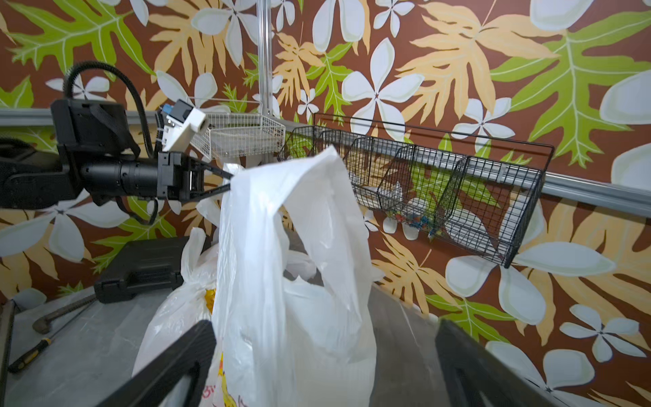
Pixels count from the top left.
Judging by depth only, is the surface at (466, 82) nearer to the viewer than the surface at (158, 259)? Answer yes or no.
Yes
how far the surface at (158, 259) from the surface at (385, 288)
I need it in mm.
663 millimeters
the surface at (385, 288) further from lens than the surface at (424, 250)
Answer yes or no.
Yes
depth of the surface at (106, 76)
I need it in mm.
554 millimeters
